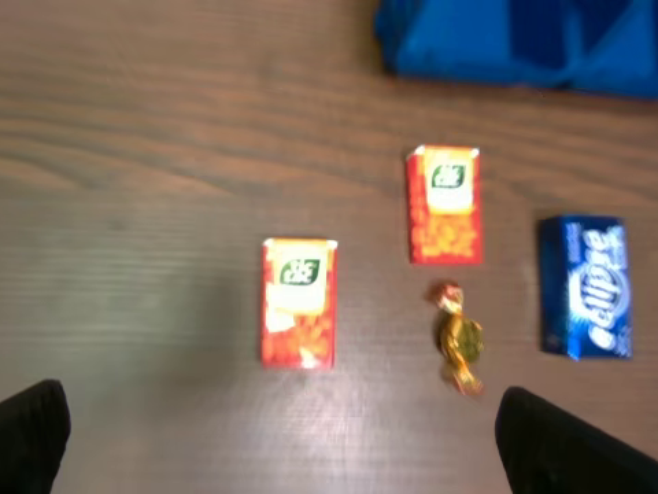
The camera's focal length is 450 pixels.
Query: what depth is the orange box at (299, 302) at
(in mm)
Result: Approximately 220 mm.
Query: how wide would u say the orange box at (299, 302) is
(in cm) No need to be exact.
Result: About 4 cm, judging by the image.
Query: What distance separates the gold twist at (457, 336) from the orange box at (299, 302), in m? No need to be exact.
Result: 0.09 m or so.
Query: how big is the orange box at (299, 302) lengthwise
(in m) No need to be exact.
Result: 0.06 m, roughly.
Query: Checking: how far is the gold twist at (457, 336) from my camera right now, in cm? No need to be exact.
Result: 23 cm or so.
